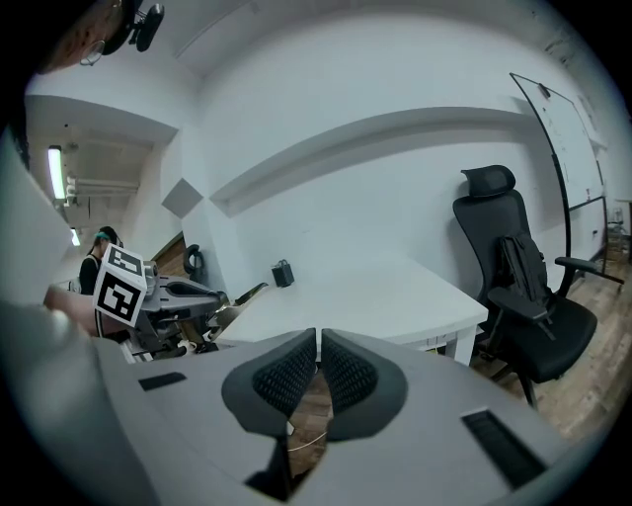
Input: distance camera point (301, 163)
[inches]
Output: Roughly 38in.
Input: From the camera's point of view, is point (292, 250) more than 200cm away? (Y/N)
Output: N
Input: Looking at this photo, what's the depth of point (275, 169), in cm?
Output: Approximately 100cm.
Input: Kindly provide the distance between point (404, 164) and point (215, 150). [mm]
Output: Straight line: 1437mm.
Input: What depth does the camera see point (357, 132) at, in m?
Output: Around 0.78m.
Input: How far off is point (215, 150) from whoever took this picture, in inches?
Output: Around 37in.
